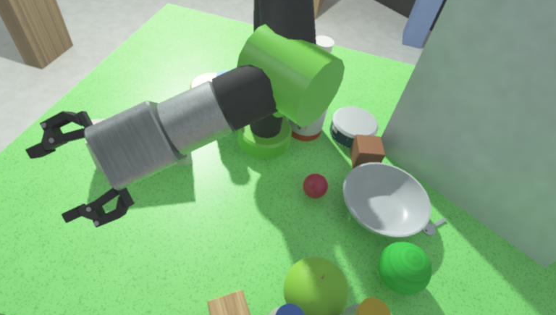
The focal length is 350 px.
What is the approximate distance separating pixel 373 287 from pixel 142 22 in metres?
2.453

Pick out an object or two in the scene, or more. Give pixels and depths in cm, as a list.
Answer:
- ball (405,268): 42.7 cm
- bowl (386,200): 56.3 cm
- cube (366,150): 57.6 cm
- key (431,228): 53.7 cm

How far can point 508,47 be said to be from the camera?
1.357 feet

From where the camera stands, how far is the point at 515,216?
1.678 ft

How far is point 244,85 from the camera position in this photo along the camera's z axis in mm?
308

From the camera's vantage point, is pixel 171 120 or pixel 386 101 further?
pixel 386 101

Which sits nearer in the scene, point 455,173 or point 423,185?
point 455,173

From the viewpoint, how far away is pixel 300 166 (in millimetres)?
594

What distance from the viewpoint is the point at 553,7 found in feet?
1.204

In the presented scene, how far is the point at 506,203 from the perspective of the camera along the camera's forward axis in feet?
1.682

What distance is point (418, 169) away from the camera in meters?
0.598

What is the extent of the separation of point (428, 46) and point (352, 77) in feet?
0.992

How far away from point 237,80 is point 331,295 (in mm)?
254

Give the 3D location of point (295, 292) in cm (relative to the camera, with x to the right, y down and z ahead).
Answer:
(1.9, 15.4, 39.4)

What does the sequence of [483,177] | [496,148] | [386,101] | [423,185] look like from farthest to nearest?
[386,101] > [423,185] > [483,177] > [496,148]

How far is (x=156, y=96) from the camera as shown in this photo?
0.669m

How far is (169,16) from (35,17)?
143.9cm

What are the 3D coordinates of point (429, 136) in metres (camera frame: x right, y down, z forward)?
(0.239, -0.033, 0.550)
